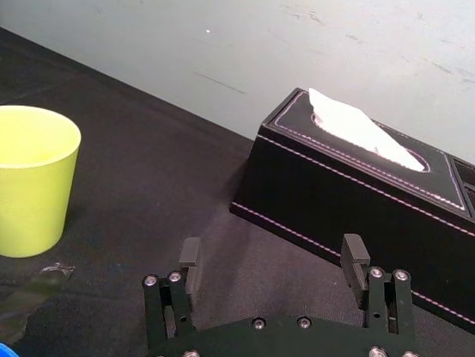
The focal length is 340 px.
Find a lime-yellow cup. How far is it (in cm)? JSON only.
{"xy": [25, 145], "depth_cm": 21.9}
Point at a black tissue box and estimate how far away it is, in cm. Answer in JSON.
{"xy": [445, 223], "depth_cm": 24.6}
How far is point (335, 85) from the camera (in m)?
0.624
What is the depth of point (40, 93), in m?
0.381
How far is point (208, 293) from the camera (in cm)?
23.8
